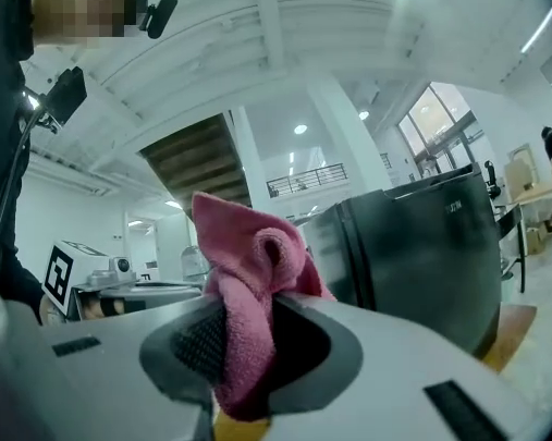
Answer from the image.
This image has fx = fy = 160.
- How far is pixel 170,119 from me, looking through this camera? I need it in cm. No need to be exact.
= 133
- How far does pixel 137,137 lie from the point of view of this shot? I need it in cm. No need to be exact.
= 135
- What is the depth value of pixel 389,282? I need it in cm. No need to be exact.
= 23
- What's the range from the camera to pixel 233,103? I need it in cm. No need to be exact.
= 146
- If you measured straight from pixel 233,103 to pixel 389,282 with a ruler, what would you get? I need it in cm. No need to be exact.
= 191
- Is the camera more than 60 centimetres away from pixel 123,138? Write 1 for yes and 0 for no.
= 1
